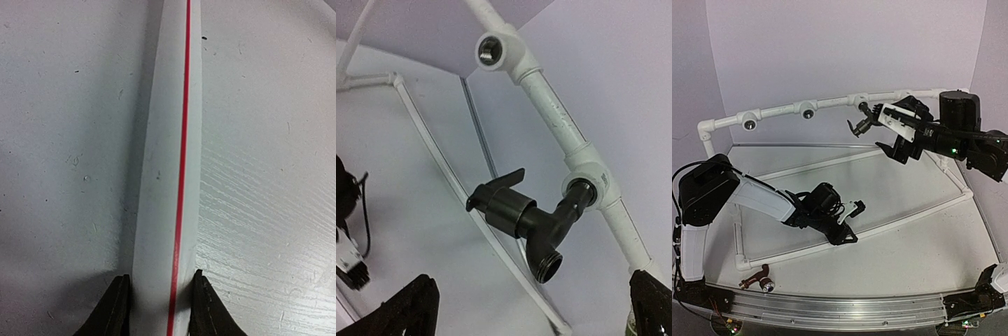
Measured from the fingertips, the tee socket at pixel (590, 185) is 12.2 centimetres away.
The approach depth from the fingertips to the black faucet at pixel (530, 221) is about 6.0 centimetres.
